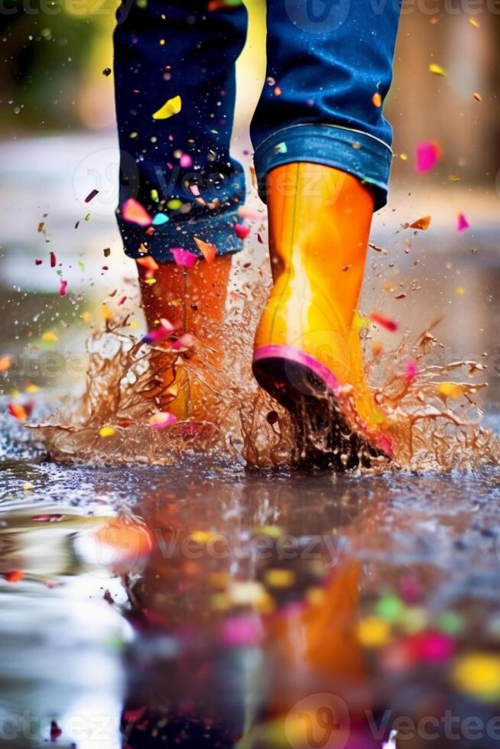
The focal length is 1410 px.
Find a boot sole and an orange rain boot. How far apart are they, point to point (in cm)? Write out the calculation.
Boot sole: pixel (312, 408), depth ≈ 141.1 cm
Orange rain boot: pixel (319, 312), depth ≈ 142.0 cm
Gap in the image plane ≈ 9.7 cm
Depth gap = 142.0 - 141.1 = 0.9 cm
Straight-line distance = sqrt(gap in the image plane^2 + depth gap^2) = sqrt(9.7^2 + 0.9^2) = 9.7 cm
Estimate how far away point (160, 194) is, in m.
1.738
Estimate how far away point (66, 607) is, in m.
1.040
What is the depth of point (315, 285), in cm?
143.7
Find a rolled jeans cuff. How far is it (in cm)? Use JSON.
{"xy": [329, 154], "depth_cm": 142.9}
